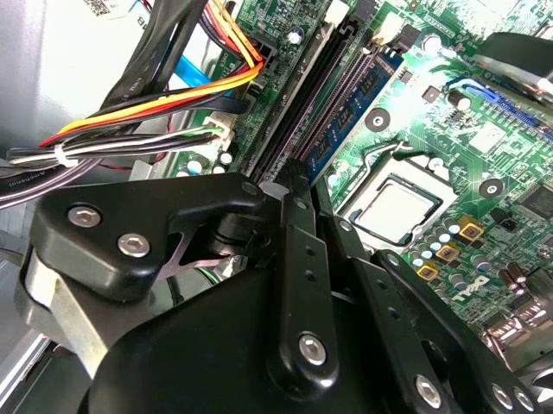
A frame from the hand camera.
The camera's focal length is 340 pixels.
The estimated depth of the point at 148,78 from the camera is eleven centimetres.
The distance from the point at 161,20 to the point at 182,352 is eight centimetres.
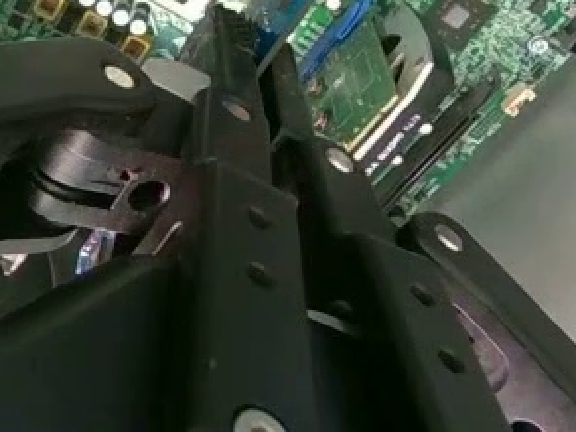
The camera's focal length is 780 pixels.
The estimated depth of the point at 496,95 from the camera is thirty-two centimetres.
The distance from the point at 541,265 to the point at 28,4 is twenty-one centimetres.
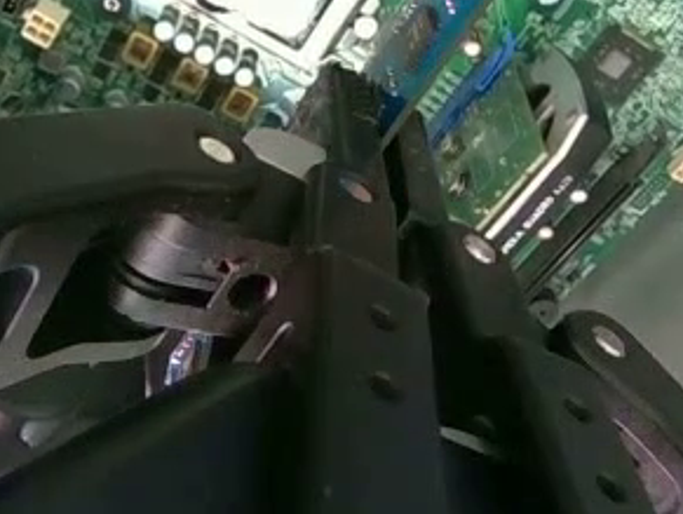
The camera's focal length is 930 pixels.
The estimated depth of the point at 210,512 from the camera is seven centimetres.
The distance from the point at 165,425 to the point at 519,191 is eighteen centimetres.
